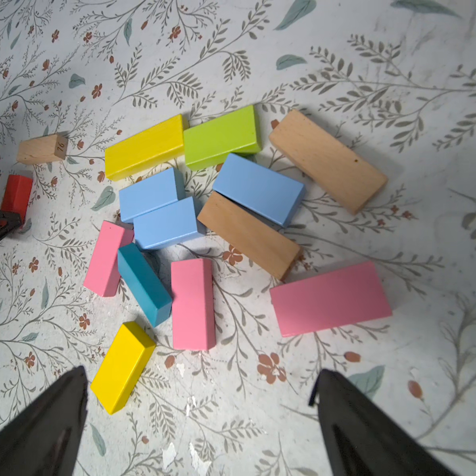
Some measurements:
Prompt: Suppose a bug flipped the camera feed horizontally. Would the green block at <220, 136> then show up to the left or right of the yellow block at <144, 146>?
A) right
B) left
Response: B

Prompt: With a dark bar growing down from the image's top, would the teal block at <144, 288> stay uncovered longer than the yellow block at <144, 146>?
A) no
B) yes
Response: B

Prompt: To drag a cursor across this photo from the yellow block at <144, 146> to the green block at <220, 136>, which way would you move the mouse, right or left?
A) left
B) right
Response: B

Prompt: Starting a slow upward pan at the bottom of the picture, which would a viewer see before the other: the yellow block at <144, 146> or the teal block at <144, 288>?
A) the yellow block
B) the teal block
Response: B

